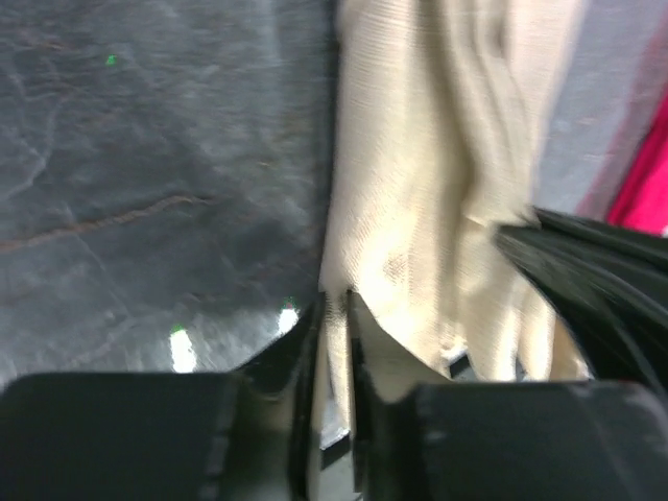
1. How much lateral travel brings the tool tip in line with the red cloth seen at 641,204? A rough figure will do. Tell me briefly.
0.26m right, more or less.
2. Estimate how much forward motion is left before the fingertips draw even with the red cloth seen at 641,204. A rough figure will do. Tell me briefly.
Estimated 0.17m.
